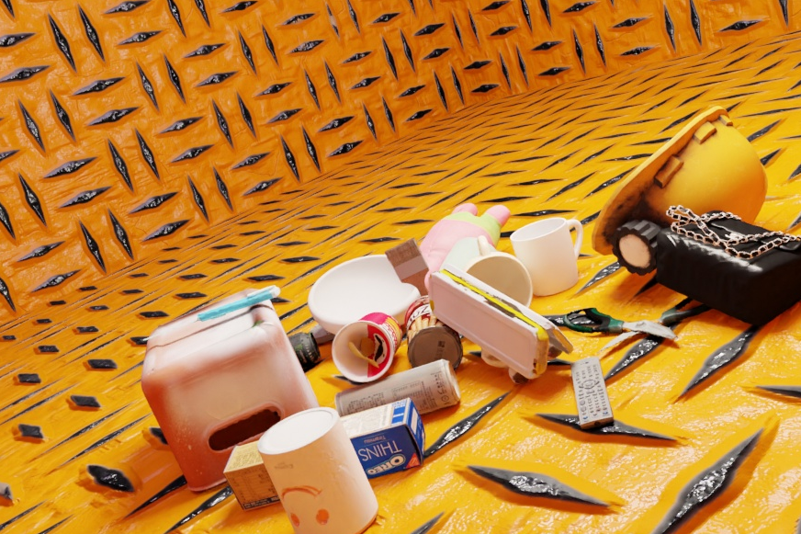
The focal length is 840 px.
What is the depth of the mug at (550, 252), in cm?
119.3
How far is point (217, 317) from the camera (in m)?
1.027
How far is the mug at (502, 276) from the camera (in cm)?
113.3
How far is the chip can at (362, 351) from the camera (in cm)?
105.4
